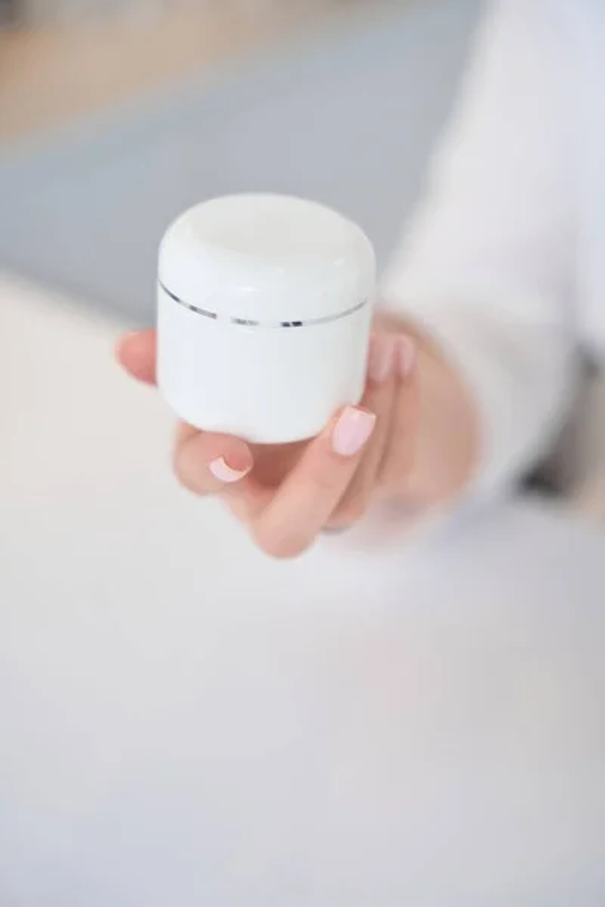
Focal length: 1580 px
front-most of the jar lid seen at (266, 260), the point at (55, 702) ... jar lid seen at (266, 260)
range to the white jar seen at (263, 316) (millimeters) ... 450
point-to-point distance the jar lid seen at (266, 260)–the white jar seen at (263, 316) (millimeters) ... 16
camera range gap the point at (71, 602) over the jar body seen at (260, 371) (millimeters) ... 170
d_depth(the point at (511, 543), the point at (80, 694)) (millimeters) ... 89
